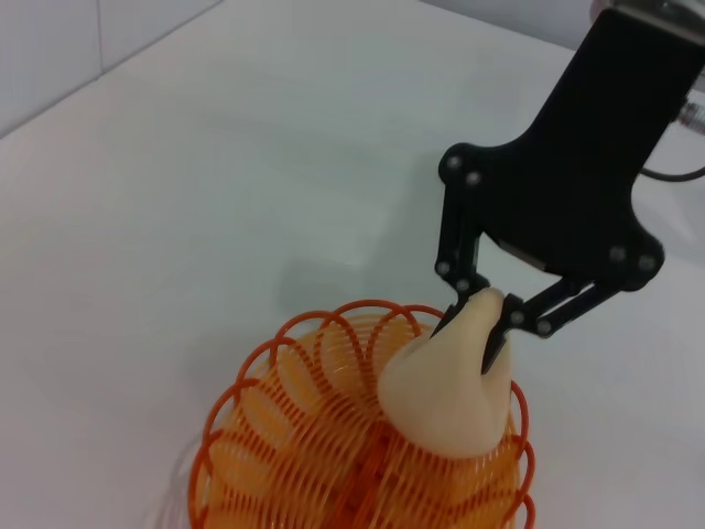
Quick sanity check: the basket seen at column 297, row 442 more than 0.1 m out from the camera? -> Yes.
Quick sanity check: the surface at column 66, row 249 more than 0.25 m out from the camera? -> Yes.
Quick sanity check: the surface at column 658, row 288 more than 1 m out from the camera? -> No.
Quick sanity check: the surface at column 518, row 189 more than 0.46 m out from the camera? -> No.
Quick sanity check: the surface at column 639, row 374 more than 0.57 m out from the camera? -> No.
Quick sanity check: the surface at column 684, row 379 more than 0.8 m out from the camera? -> No.
